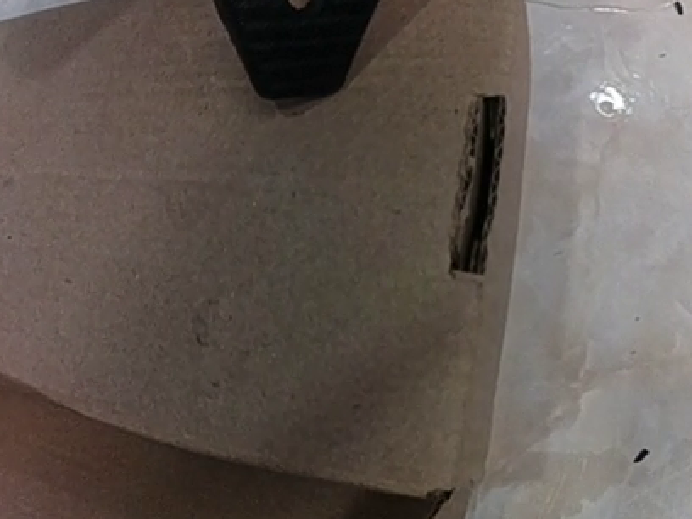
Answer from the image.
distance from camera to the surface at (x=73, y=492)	15 cm
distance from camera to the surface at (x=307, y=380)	9 cm
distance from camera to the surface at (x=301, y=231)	9 cm
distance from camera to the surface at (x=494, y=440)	12 cm
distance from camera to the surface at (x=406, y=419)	8 cm
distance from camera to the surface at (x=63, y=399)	10 cm
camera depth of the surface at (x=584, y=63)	15 cm
